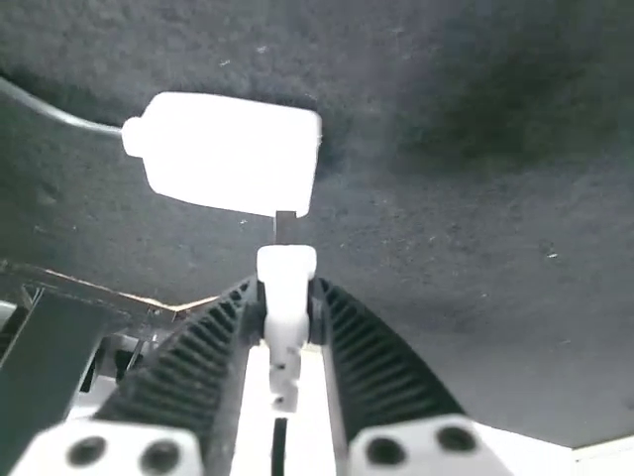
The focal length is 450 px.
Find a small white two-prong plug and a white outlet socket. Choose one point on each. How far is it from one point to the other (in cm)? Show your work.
Small white two-prong plug: at (285, 266), depth: about 12.0 cm
White outlet socket: at (230, 153), depth: about 12.8 cm
Offset in the image plane: about 3.5 cm
Depth offset = 12.8 - 12.0 = 0.8 cm
Distance = sqrt(offset in the image plane^2 + depth offset^2) = sqrt(3.5^2 + 0.8^2) = 3.6 cm
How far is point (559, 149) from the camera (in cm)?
13.3
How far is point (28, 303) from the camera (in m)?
0.234
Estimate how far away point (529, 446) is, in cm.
33.7
